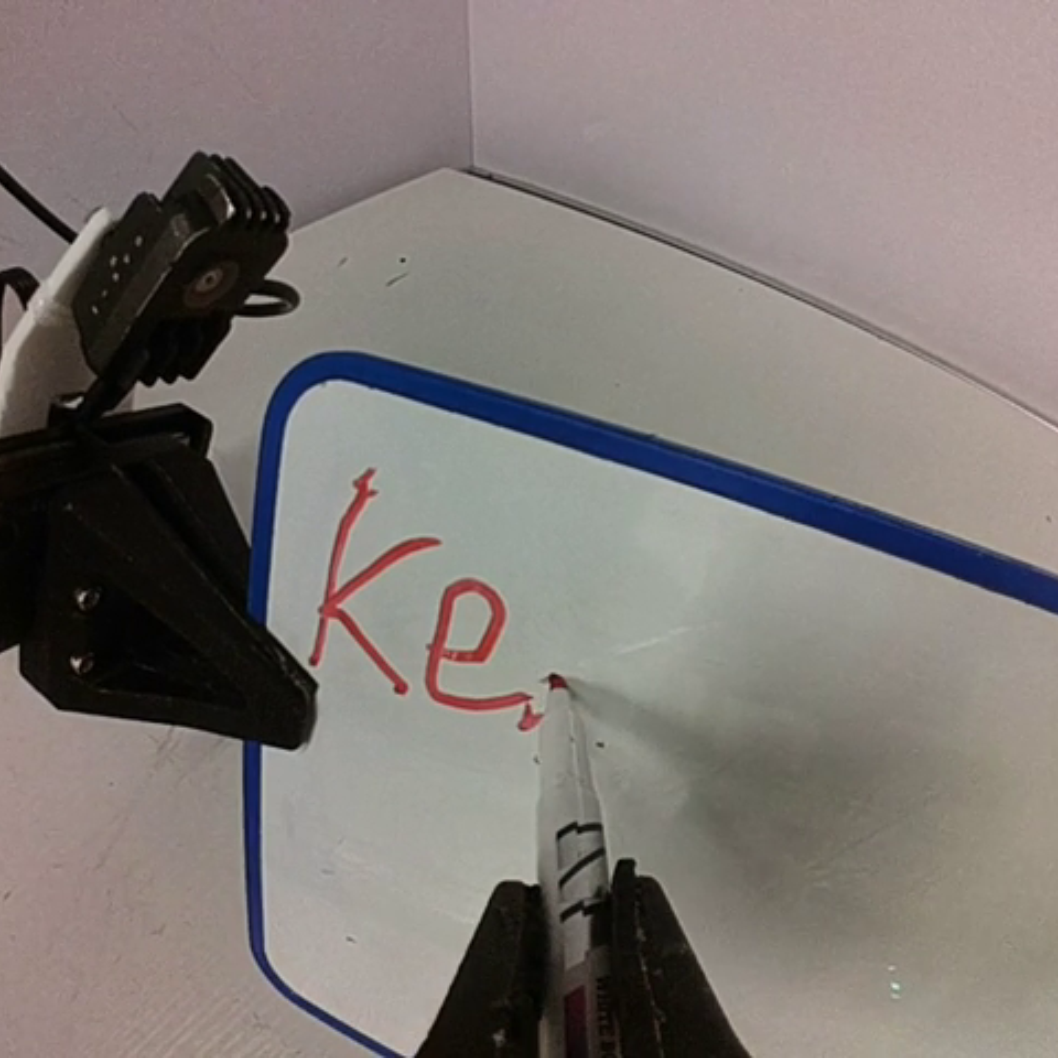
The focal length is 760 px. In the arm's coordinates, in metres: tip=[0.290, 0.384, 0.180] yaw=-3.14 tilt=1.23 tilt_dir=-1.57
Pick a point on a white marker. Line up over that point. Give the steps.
White marker: pixel (576, 829)
Where the gripper would land: (590, 912)
Gap right in the image ≈ -0.002 m
Gap up in the image ≈ 0.012 m
Image right, in the arm's axes = (cos(yaw), sin(yaw)) = (cos(-3.14), sin(-3.14)) = (-1.000, -0.002)
Image up, in the arm's axes = (-sin(yaw), cos(yaw)) = (0.002, -1.000)
Move = gap right × image right + gap up × image up = -0.002 × (-1.000, -0.002) + 0.012 × (0.002, -1.000) = (0.002, -0.012) m
Target = tip + move = (0.290, 0.384) + (0.002, -0.012) = (0.292, 0.372) m
Distance to move = √(0.002² + (-0.012)²) = 0.012 m
Already lined up (within 0.02 m)? 0.012 < 0.02, so yes
